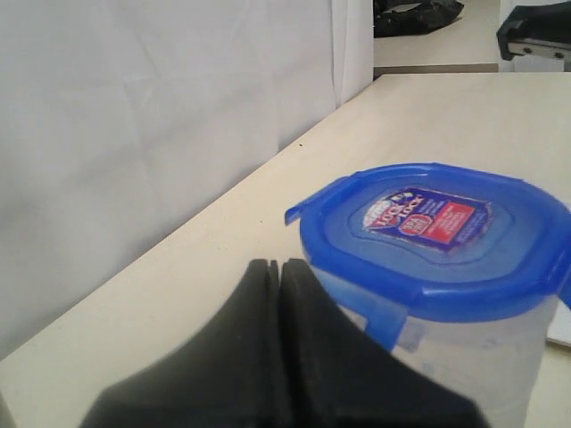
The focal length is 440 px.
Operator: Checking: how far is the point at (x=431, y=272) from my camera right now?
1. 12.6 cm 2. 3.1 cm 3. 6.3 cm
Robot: 1
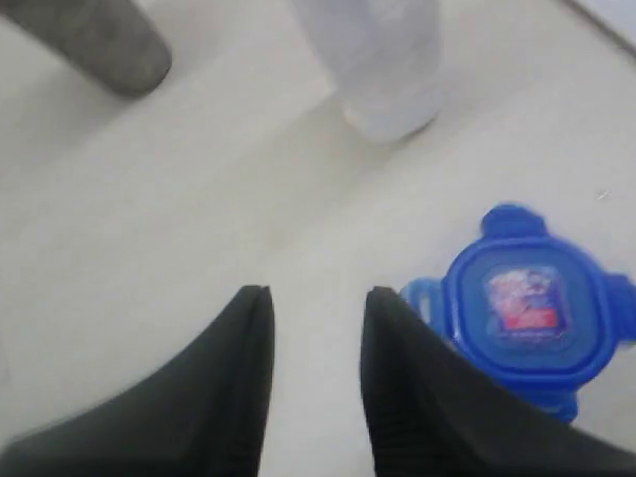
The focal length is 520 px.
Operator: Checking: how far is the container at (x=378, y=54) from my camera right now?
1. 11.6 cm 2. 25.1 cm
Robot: 2
